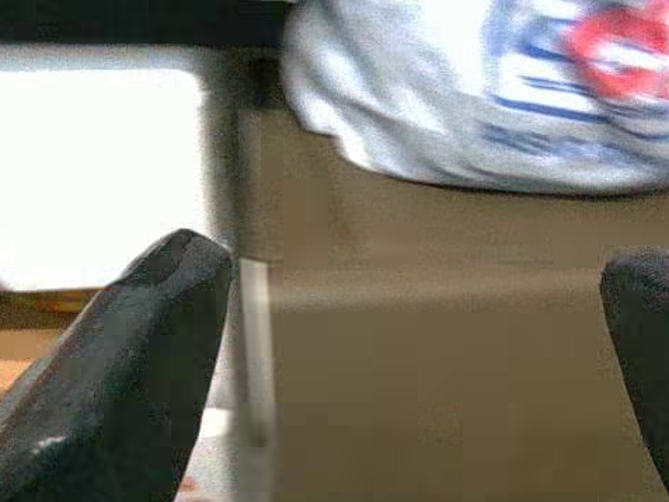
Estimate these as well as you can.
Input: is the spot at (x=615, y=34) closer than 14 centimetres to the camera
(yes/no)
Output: No
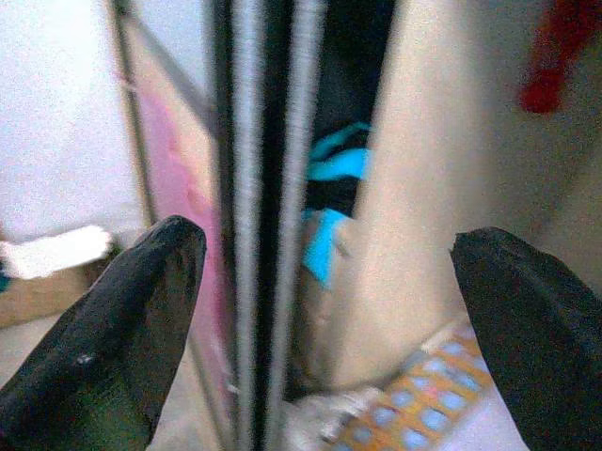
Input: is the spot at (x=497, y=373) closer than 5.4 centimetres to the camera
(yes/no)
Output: No
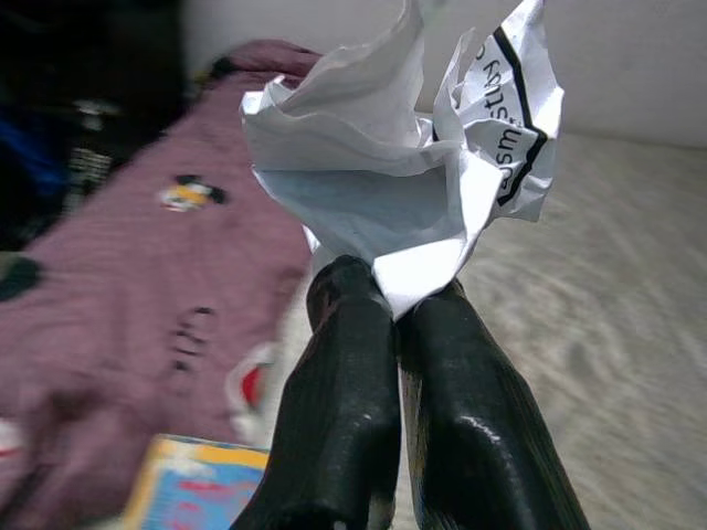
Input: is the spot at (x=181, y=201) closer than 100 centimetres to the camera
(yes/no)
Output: Yes
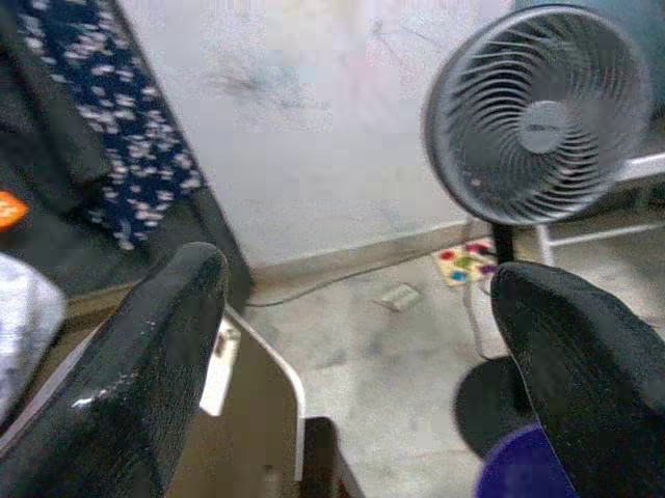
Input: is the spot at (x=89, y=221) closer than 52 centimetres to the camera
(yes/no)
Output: No
